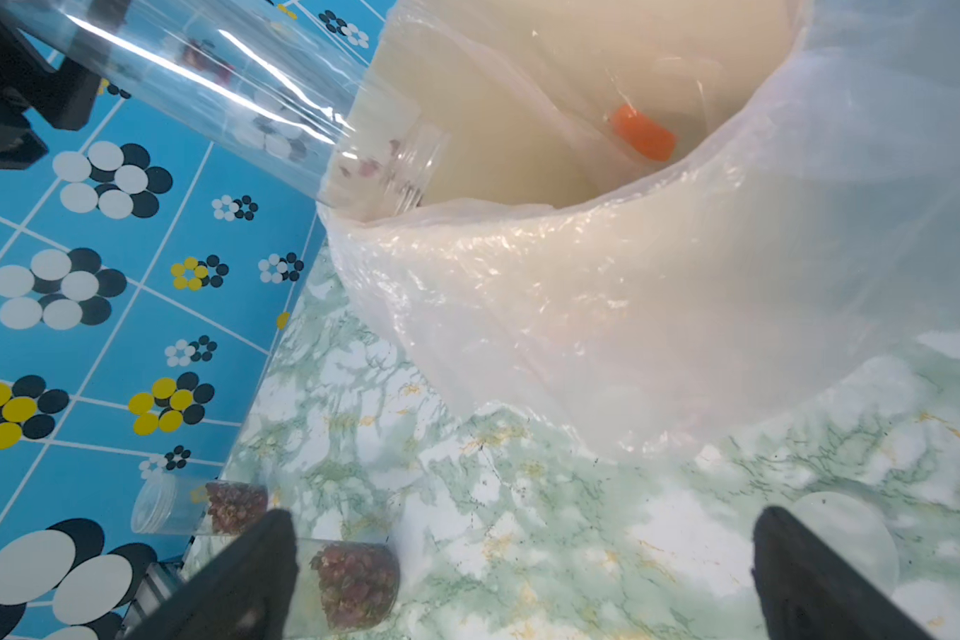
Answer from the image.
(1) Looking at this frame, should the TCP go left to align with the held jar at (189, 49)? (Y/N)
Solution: Y.
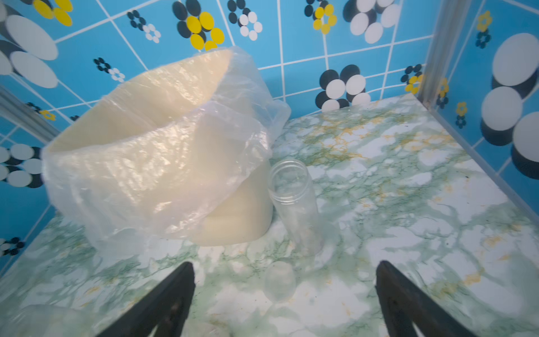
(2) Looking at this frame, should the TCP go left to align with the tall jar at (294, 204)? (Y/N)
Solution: N.
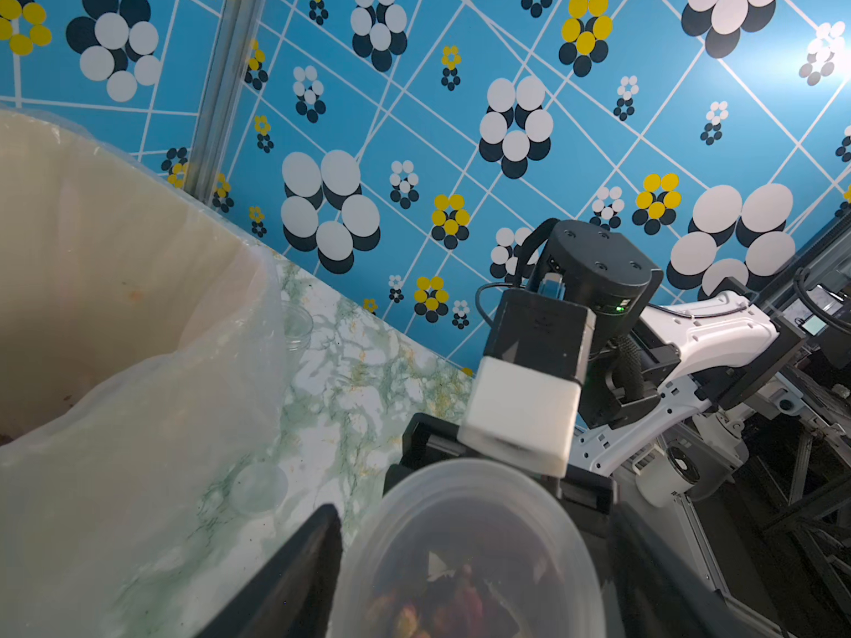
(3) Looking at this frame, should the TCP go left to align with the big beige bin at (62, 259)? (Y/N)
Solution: Y.
